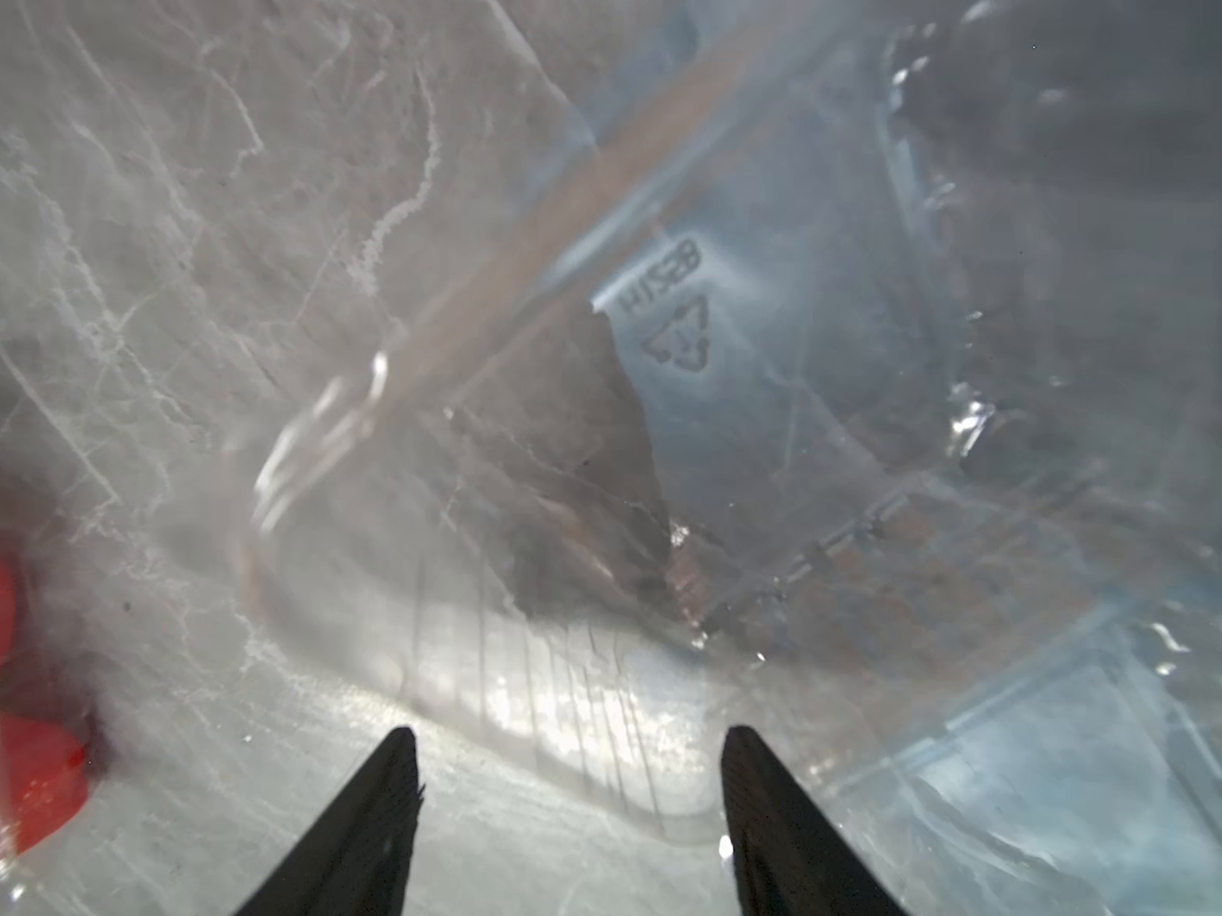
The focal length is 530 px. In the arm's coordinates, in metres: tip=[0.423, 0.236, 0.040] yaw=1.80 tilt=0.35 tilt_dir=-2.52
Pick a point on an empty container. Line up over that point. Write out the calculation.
Empty container: at (552, 697)
Spot straight below the gripper: (591, 679)
Error right in the picture ≈ -0.009 m
Error up in the picture ≈ -0.005 m
Picture right, in the arm's axes = (cos(yaw), sin(yaw)) = (cos(1.80), sin(1.80)) = (-0.227, 0.974)
Picture up, in the arm's axes = (-sin(yaw), cos(yaw)) = (-0.974, -0.227)
Move = error right × picture right + error up × picture up = -0.009 × (-0.227, 0.974) + (-0.005) × (-0.974, -0.227) = (0.007, -0.008) m
New position = tip + move = (0.423, 0.236) + (0.007, -0.008) = (0.430, 0.228) m
Length of the move = √(0.007² + (-0.008)²) = 0.011 m
Lined up before moving (within 0.02 m)? 0.011 < 0.02, so yes
